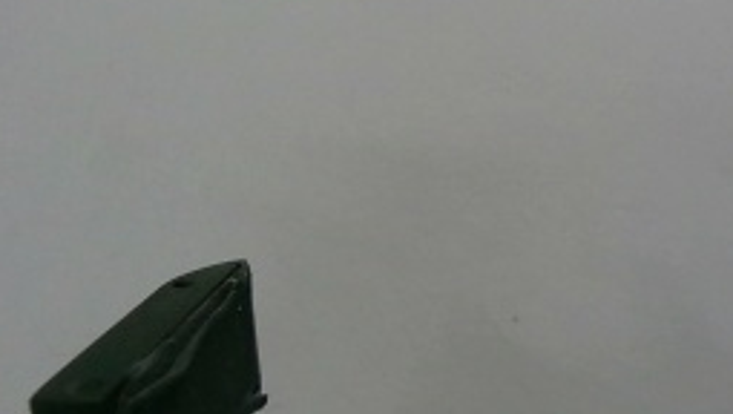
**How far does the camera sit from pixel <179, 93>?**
Its depth is about 20.5 cm.

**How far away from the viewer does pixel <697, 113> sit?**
The camera is 17.7 cm from pixel <697, 113>.

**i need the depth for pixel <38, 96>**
Looks like 21.0 cm.

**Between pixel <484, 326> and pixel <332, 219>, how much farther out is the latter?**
Around 2.4 cm deeper.

